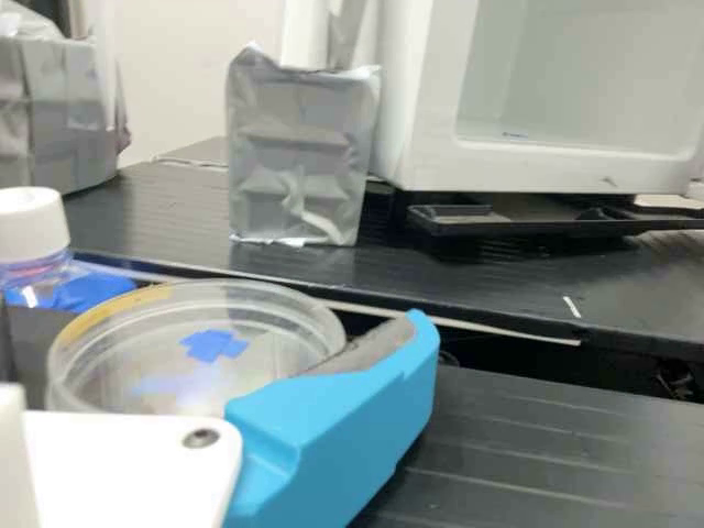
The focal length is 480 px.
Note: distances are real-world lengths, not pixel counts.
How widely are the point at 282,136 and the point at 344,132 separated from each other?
0.132ft

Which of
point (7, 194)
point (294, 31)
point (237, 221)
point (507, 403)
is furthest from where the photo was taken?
point (237, 221)

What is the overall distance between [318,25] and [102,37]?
136 mm

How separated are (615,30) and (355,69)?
0.368m

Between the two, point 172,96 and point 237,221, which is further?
point 172,96

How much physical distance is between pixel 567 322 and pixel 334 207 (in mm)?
161

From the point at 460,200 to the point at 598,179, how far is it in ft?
0.421

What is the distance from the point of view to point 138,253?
11.80 inches

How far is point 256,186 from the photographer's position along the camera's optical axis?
319 mm

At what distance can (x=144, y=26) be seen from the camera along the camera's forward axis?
1026 millimetres

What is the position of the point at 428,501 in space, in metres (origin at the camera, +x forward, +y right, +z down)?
(0.134, 0.020, 0.066)

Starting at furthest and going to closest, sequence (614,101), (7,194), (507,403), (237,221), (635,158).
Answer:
(614,101) → (635,158) → (237,221) → (7,194) → (507,403)

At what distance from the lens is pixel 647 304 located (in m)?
0.293

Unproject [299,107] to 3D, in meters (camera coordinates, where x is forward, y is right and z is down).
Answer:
(0.302, -0.036, -0.098)

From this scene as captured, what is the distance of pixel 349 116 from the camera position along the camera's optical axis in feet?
1.001

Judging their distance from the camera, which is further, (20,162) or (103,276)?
(20,162)

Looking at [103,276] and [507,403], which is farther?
[103,276]

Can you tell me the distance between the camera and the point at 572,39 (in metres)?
0.562

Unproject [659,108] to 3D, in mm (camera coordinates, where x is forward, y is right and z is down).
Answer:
(472, 295, -152)

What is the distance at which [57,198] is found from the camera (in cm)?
23.9

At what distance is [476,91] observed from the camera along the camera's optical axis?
0.643 metres

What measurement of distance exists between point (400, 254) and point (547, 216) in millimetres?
139

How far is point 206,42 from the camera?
1020 mm
